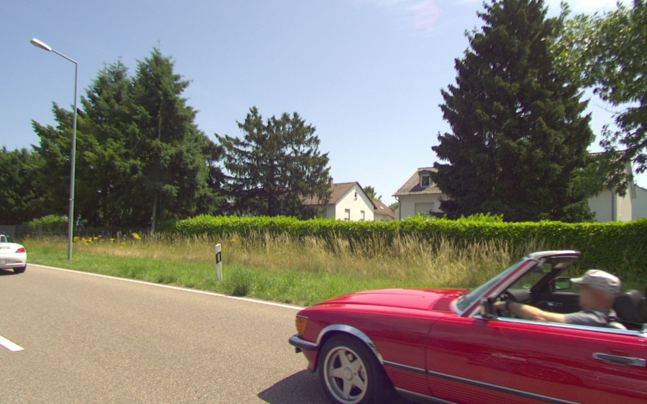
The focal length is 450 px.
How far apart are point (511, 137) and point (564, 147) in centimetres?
276

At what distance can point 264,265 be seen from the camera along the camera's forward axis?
14.5 meters

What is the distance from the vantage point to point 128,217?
116 feet

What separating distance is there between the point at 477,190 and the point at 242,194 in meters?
28.4

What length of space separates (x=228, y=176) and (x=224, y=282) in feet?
122

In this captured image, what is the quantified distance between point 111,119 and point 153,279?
26.3 meters

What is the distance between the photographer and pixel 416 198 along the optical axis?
50.5 meters

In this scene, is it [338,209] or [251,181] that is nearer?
[251,181]

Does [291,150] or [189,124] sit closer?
[189,124]

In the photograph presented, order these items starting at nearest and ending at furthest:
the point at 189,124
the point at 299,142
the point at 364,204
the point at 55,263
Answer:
the point at 55,263, the point at 189,124, the point at 299,142, the point at 364,204

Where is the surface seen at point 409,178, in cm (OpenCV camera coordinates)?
(1026, -274, 5404)

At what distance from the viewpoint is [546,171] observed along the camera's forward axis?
2265 centimetres

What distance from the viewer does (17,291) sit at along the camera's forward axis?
9820 millimetres

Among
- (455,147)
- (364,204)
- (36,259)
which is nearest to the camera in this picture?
(36,259)

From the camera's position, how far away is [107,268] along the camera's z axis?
14379mm

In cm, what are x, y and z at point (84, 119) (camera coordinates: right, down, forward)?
(-2052, -689, 3875)

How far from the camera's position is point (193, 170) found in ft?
105

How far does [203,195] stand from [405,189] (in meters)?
25.3

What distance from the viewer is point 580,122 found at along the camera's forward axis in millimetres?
23131

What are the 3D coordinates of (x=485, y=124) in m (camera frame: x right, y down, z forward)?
(8.31, -3.84, 23.36)

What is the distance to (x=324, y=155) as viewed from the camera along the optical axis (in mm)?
50915

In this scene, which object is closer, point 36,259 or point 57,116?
point 36,259

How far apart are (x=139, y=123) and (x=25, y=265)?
22741mm
